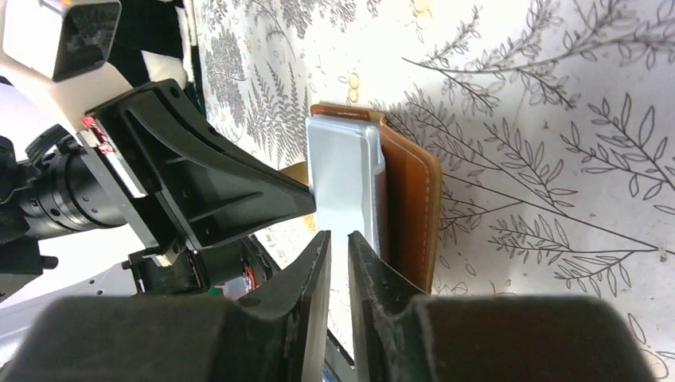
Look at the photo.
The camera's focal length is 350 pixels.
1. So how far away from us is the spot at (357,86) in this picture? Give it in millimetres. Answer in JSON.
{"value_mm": 191}
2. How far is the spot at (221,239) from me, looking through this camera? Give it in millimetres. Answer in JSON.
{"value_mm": 224}
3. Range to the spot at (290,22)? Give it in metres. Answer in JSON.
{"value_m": 0.23}
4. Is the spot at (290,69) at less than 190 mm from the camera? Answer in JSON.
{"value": false}
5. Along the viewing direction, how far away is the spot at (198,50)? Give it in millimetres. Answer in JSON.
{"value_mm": 464}
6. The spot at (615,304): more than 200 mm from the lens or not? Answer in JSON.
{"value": false}
